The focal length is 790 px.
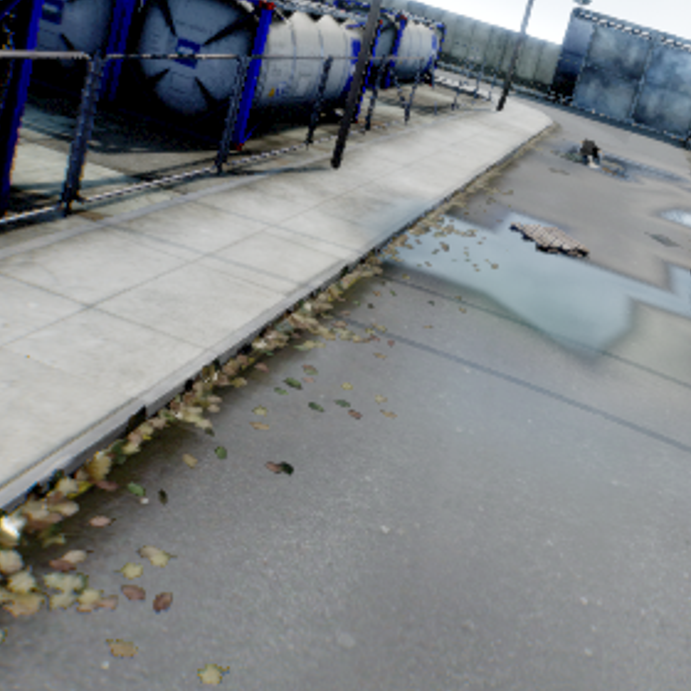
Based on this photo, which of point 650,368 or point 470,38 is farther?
point 470,38

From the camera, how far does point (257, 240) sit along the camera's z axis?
11.8 metres

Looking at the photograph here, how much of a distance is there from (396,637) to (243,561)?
4.06 ft

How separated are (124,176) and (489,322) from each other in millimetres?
6212

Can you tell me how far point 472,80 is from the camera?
4691 centimetres

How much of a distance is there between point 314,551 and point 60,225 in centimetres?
612

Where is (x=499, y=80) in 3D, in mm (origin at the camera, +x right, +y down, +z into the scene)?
(10193, -17733, 50093)

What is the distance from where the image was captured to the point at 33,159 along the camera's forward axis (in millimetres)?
12846

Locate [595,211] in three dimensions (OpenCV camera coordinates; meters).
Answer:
(6.73, -3.56, 20.30)

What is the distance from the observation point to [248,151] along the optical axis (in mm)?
16327

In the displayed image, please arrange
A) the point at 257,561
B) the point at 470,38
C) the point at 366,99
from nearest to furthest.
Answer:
the point at 257,561
the point at 366,99
the point at 470,38

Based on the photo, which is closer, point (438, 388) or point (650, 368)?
point (438, 388)

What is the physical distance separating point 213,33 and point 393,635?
42.3ft

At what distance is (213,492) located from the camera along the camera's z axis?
23.1ft

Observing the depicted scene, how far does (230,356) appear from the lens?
29.0 feet

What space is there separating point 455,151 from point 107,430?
16.8 metres

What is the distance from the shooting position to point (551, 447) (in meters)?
8.70

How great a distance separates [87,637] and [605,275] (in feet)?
38.9

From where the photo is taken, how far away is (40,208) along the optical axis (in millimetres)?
11121

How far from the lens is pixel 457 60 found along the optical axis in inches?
2003

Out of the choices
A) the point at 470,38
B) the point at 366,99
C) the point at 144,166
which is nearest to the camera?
the point at 144,166

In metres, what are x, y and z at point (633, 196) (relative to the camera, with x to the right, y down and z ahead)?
(9.15, -4.67, 23.74)
